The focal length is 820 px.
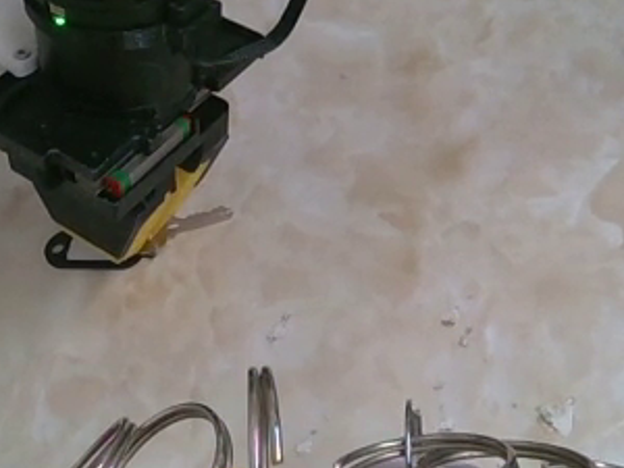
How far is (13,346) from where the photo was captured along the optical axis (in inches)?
13.77

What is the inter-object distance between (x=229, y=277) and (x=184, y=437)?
2.97 inches

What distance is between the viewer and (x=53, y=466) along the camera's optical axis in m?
0.317

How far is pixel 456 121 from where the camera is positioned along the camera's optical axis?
40.9cm

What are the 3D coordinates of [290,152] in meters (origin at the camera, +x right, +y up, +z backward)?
(-0.011, 0.040, -0.404)

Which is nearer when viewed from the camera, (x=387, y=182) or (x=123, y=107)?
(x=123, y=107)

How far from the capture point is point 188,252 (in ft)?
1.225

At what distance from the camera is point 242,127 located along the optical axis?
41.6 centimetres

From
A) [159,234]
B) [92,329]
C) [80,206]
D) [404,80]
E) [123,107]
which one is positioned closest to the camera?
[123,107]

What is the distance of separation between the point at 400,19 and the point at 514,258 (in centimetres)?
16.5

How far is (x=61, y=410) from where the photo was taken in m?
0.331

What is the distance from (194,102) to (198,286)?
0.328ft

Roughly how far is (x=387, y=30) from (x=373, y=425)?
0.227 m

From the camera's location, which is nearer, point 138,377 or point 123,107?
point 123,107

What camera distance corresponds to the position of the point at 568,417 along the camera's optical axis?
31.8cm

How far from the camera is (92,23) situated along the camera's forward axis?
0.244 metres

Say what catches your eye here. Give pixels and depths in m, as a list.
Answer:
- table (494, 92): 0.419 m

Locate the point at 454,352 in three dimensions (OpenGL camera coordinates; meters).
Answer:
(0.057, -0.048, -0.337)
